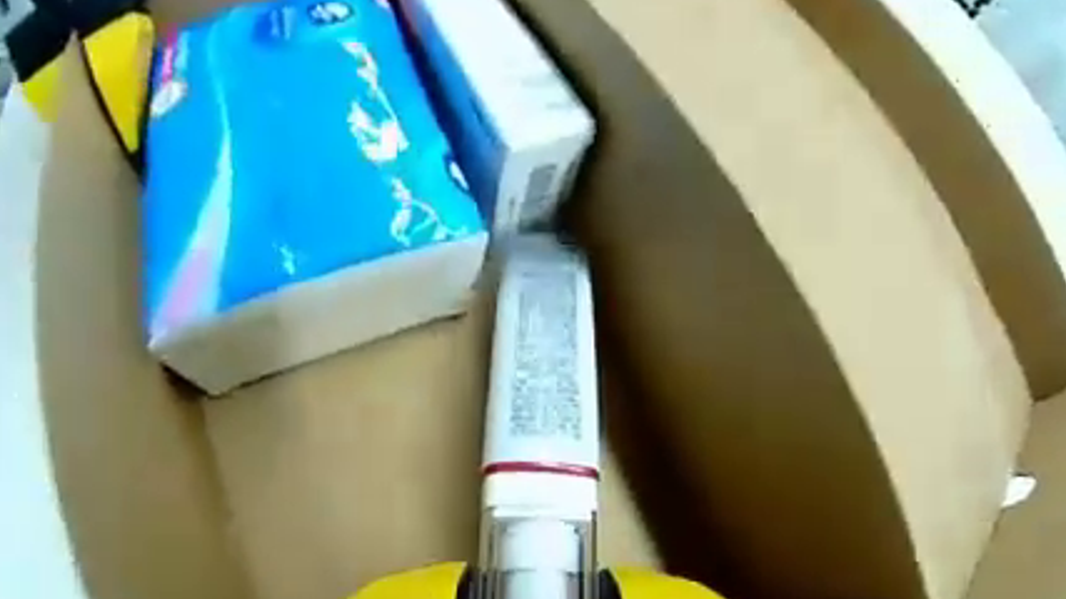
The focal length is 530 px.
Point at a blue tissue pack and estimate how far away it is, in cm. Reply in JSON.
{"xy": [313, 220], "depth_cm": 12.6}
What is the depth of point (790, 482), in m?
0.119
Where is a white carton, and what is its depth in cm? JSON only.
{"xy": [518, 121], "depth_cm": 13.7}
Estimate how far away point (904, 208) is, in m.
0.147
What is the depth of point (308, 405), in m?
0.162
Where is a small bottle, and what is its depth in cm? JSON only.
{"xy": [540, 445], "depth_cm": 12.2}
